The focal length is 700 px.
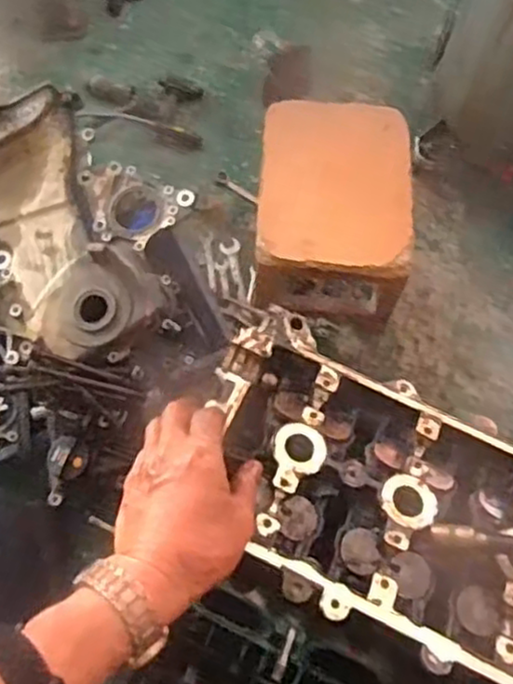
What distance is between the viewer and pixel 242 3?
1.45m

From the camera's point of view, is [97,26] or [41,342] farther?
[97,26]

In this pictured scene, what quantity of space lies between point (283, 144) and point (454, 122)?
1.094 feet

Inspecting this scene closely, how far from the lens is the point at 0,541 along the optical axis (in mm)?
953

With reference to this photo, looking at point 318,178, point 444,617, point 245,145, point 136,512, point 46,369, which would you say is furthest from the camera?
point 245,145

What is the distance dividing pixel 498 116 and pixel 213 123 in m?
0.50

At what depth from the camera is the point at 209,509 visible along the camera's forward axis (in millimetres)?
451

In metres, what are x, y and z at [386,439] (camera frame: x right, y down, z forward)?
(0.103, 0.074, 0.572)

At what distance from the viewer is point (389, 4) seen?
1.43m

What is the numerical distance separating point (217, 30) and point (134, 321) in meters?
0.75

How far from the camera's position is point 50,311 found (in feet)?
2.98

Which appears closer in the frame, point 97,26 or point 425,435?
point 425,435

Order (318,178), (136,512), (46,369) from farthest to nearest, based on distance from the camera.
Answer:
(318,178) > (46,369) > (136,512)

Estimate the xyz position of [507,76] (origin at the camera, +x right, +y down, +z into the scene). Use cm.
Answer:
(37.5, -39.9, 100.5)

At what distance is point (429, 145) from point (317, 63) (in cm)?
42.9

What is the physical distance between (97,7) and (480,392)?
102.4cm

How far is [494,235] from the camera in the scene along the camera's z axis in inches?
43.59

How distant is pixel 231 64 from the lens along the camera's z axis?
1297 millimetres

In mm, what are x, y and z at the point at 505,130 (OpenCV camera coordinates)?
(382, -328, 1044)

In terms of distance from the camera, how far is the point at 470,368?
1136 millimetres

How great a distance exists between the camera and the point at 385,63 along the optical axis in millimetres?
1381

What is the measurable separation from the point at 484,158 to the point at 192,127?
52.9 centimetres
